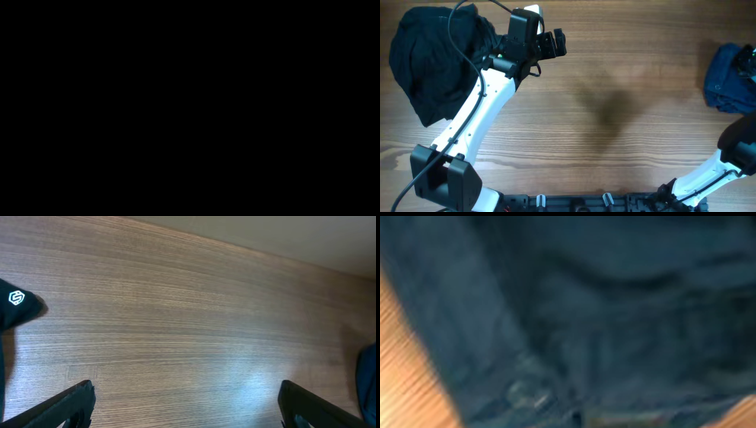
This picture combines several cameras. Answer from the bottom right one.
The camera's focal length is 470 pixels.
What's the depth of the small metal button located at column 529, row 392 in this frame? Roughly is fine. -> 24 cm
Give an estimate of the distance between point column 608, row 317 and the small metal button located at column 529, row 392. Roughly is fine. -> 5 cm
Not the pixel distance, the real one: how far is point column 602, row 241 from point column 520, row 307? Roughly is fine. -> 5 cm
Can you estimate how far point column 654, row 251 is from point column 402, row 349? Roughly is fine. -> 13 cm
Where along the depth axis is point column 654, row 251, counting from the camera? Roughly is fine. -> 23 cm
